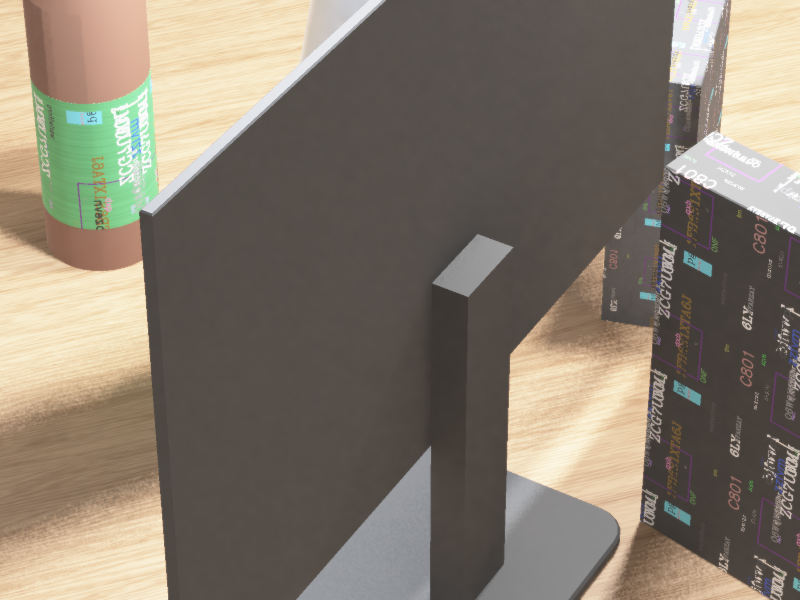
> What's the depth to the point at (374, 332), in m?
1.68 m
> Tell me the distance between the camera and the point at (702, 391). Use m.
1.86 m
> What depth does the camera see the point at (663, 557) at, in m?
1.95 m
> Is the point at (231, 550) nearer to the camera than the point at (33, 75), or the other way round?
the point at (231, 550)
